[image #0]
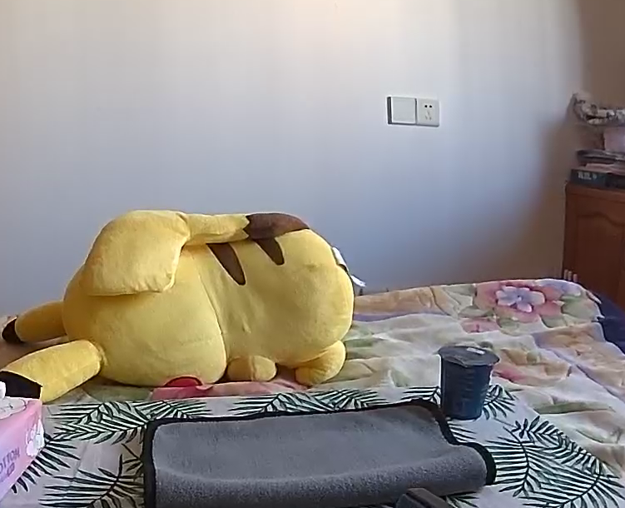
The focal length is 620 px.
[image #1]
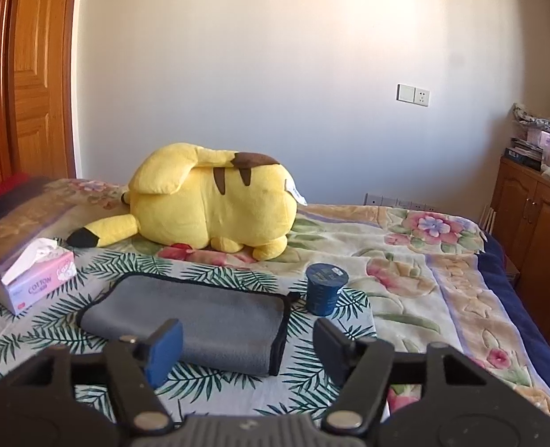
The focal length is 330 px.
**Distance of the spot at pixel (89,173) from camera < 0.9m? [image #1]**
no

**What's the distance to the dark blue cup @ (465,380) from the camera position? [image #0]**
0.63m

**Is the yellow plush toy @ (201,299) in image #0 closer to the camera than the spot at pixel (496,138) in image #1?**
yes

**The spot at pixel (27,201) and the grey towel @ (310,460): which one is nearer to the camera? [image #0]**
the grey towel @ (310,460)

